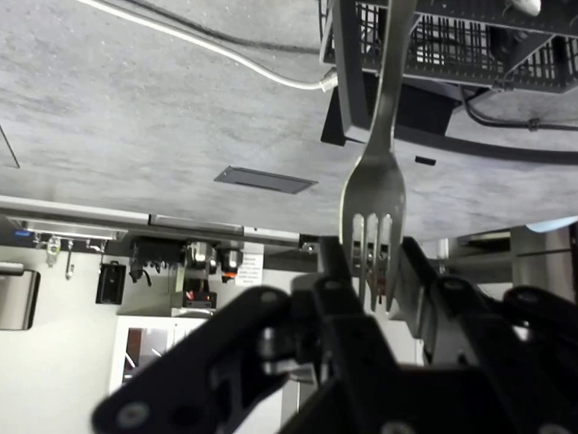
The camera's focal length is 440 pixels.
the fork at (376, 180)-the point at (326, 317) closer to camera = point at (326, 317)
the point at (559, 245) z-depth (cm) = 309
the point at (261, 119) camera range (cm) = 78
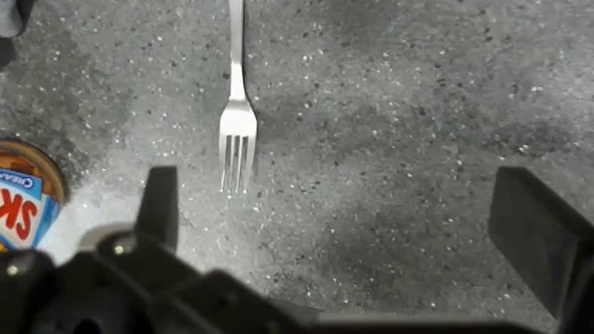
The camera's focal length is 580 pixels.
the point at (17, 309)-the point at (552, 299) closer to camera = point at (17, 309)
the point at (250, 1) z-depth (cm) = 32
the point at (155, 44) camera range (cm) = 34
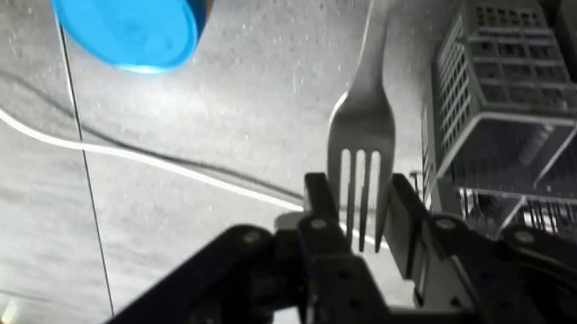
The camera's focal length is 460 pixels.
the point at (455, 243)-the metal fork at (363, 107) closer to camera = point at (455, 243)
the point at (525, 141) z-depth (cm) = 31
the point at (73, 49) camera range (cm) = 42
